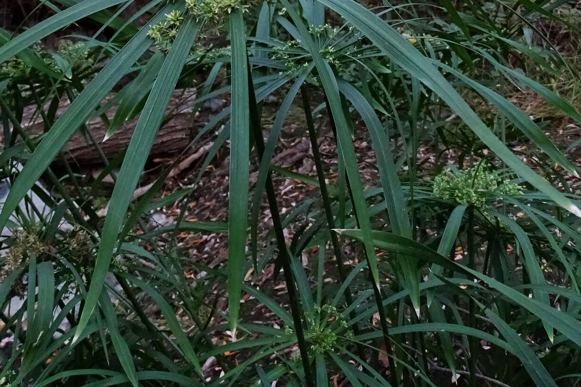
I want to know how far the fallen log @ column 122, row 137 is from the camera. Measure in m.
about 1.771 m

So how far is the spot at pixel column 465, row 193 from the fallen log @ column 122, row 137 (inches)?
about 48.8 in

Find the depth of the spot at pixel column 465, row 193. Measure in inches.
about 26.4 in

